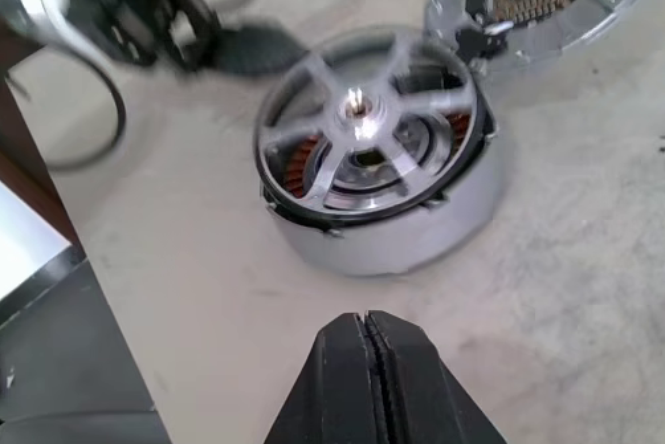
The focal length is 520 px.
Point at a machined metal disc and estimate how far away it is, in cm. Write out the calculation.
Pixel: (366, 130)
Edges: (261, 175), (471, 77)
Size in pixels = √((471 − 261)² + (175 − 77)²) = 232 px
Actual size ≈ 8.2 cm
Depth = focal length × actual size ÷ size in pixels = 520 × 8.2 ÷ 232 = 18.4 cm
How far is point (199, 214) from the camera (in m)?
0.268
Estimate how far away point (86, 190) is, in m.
0.333
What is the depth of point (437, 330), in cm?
17.1
